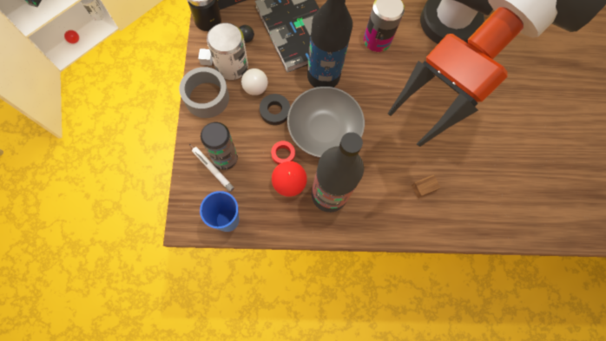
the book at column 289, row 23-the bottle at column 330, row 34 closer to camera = bottle
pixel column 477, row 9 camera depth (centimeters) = 84.6
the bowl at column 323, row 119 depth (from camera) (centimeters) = 88.4
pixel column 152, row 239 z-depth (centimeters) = 164.8
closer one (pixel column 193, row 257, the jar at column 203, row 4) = jar at column 203, row 4
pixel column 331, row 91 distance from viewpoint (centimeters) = 87.1
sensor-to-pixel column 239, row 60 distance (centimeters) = 84.5
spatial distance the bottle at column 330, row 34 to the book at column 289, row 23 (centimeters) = 24.5
